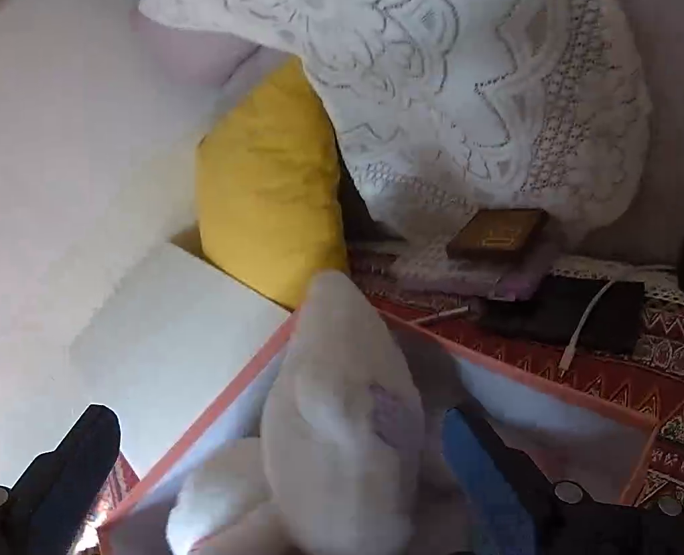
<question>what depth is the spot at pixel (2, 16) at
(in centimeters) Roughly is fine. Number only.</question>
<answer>49</answer>
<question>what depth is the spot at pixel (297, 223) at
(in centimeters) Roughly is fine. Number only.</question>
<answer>55</answer>
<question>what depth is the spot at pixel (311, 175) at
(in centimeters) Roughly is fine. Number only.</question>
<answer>54</answer>
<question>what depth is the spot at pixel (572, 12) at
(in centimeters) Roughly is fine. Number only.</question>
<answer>23</answer>
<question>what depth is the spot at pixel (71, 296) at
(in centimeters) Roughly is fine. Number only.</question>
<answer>67</answer>
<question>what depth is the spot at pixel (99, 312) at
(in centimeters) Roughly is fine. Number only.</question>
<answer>70</answer>
